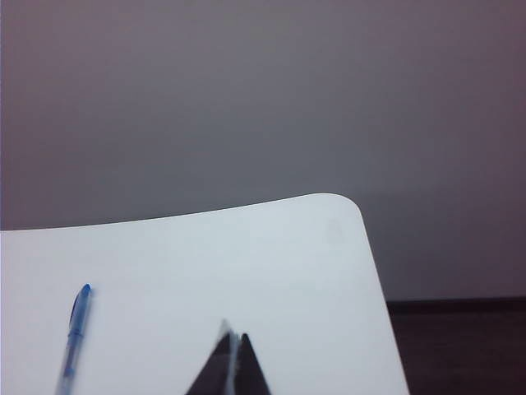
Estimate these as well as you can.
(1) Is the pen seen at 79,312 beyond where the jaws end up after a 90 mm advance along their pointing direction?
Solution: yep
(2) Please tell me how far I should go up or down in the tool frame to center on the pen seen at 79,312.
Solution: In the gripper's own frame, the vertical correction needed to align with the pen seen at 79,312 is 217 mm down.
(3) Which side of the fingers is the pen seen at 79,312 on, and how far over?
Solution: Seen from the wrist camera, the pen seen at 79,312 is offset from the fingertips by 186 mm left.
